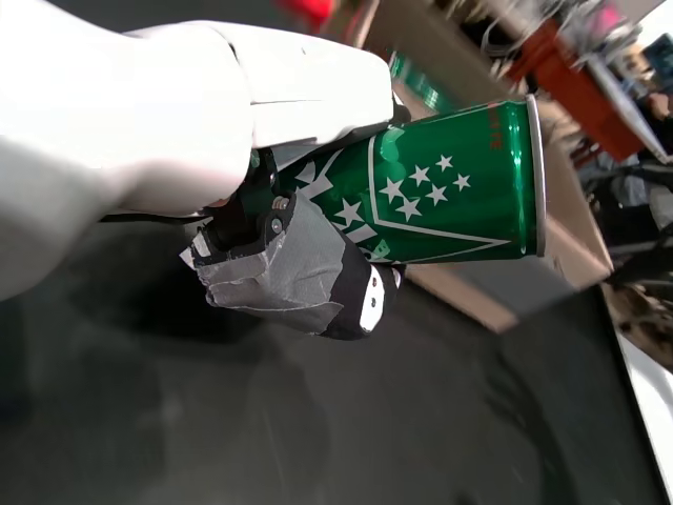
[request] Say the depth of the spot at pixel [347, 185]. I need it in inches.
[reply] Relative to the camera, the spot at pixel [347, 185] sits at a depth of 5.9 inches.
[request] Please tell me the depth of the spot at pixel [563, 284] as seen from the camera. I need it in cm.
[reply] The spot at pixel [563, 284] appears at a camera distance of 27.6 centimetres.
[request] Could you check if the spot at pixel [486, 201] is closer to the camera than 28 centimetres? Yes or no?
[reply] Yes
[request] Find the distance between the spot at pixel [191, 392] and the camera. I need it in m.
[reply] The spot at pixel [191, 392] sits 0.177 metres from the camera.
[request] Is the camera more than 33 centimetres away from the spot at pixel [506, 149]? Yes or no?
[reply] No
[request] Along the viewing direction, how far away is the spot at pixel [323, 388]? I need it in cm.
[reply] The estimated depth of the spot at pixel [323, 388] from the camera is 21.9 centimetres.
